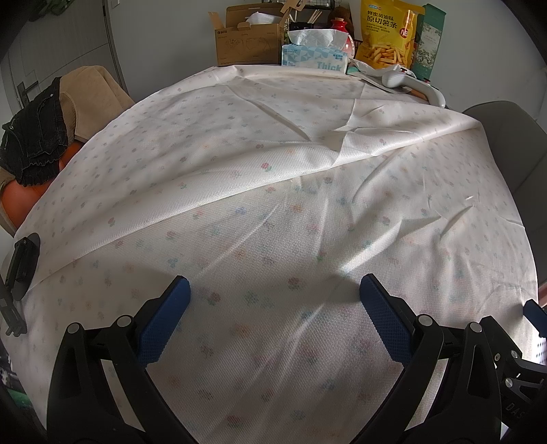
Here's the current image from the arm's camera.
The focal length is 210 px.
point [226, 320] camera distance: 10.3 centimetres
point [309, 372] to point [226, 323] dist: 5.2 centimetres
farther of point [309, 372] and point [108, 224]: point [108, 224]
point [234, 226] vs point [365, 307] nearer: point [365, 307]
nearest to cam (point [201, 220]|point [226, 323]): point [226, 323]
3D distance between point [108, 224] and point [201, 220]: 7.6 centimetres
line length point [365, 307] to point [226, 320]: 7.7 centimetres
